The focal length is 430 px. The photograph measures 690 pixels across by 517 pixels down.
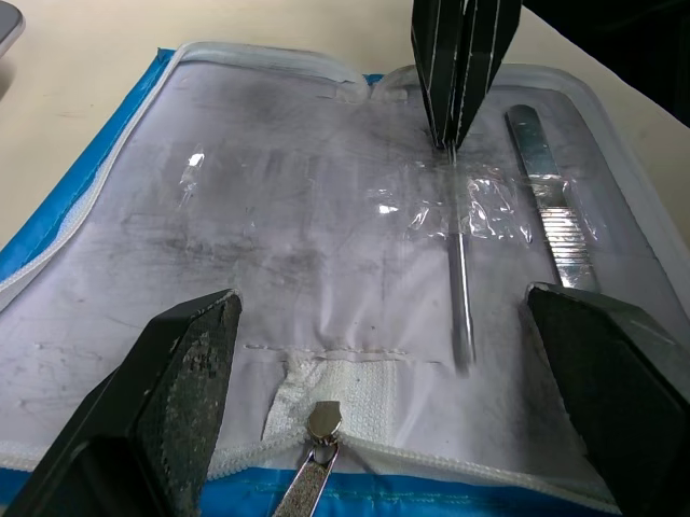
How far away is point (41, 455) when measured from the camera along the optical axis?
7.7 centimetres

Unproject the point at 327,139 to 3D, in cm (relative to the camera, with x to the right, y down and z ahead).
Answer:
(-0.6, -4.0, 14.5)

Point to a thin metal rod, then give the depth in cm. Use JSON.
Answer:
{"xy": [461, 268], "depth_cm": 10.9}

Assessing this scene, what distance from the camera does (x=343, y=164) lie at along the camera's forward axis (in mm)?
136

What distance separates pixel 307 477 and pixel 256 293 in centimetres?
4.4

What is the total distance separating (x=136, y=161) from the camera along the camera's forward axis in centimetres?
13.7

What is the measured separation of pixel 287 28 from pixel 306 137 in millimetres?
114

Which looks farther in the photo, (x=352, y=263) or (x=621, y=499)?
(x=352, y=263)

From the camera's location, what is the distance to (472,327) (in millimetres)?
98

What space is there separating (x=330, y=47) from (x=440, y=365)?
17.3 centimetres

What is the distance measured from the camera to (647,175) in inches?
5.52

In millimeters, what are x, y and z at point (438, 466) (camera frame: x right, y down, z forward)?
(17, 39, 78)

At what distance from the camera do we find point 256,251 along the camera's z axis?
11.3 centimetres

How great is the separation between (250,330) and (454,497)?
5.4 cm

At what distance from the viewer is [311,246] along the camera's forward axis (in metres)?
0.114

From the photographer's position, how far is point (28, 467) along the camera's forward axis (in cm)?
7.6

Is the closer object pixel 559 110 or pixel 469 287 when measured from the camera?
pixel 469 287

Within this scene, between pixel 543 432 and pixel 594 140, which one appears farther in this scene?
pixel 594 140
